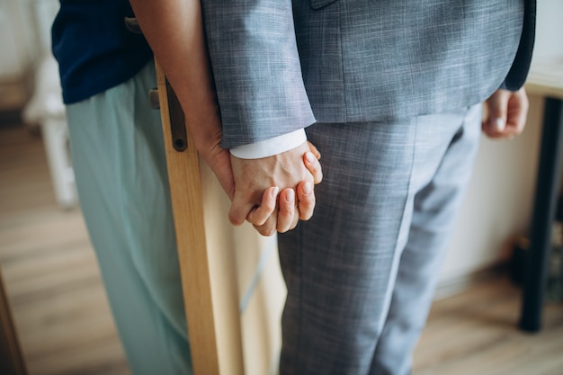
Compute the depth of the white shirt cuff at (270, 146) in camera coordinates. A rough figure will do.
79 centimetres.

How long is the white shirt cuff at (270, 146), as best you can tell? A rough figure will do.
8 centimetres.

